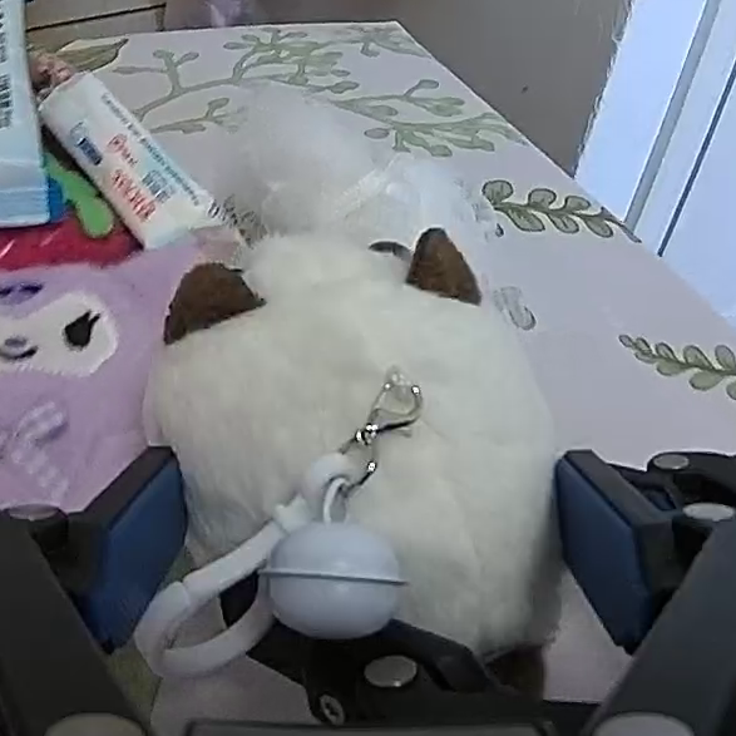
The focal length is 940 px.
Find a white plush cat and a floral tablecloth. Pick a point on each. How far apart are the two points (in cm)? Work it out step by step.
White plush cat: at (352, 380), depth ≈ 14.1 cm
Floral tablecloth: at (603, 280), depth ≈ 33.2 cm
Offset in the image plane ≈ 9.0 cm
Depth offset = 33.2 − 14.1 = 19.1 cm
Total distance = √(offset in the image plane² + depth offset²) = √(9.0² + 19.1²) = 21.1 cm
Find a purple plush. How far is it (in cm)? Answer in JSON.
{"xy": [1, 380], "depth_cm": 20.0}
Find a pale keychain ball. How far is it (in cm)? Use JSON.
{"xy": [334, 581], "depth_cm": 12.4}
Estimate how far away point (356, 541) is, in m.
0.126
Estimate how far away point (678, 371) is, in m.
0.297
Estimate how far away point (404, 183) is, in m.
0.268
